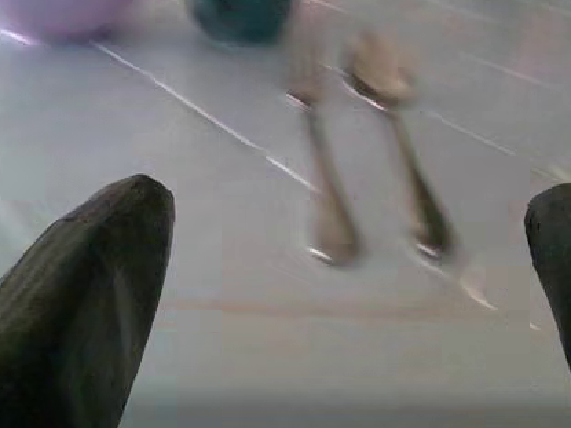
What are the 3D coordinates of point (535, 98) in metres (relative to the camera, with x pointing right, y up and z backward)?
(0.159, 0.073, -0.342)

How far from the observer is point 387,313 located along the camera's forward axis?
7.27 inches

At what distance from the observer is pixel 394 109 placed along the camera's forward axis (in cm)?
31.0

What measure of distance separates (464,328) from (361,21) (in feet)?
1.072

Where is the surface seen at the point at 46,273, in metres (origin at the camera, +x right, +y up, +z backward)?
(-0.029, -0.007, -0.069)

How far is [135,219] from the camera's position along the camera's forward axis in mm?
86

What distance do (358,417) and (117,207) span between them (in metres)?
0.101

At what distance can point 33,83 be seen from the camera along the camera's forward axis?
0.991 feet

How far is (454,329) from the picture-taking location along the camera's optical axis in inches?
7.08

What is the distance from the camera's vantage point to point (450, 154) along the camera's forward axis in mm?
272

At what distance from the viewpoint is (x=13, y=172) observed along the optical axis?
0.229 metres

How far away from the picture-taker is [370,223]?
222mm

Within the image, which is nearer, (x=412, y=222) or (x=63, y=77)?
(x=412, y=222)

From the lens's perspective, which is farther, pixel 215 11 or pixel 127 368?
pixel 215 11

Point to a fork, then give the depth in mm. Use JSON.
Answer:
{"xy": [318, 167], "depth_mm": 253}

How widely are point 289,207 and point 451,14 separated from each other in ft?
1.170

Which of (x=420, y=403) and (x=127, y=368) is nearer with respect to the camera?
(x=127, y=368)

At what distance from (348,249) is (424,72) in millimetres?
198
